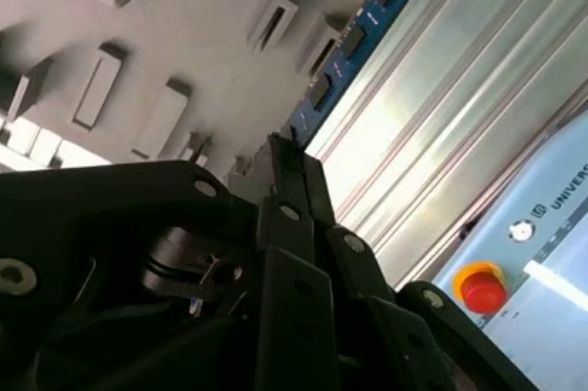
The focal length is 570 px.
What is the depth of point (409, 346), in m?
0.094
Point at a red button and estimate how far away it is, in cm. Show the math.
Position in the image: (484, 295)
Edges: (462, 292), (506, 292)
Size in the image = 506 − 462 = 44 px
Actual size ≈ 2.9 cm
Distance from the camera = focal length × actual size ÷ size in the image = 570 × 2.9 ÷ 44 = 37.6 cm
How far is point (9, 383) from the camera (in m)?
0.072
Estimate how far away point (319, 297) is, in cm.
9.6
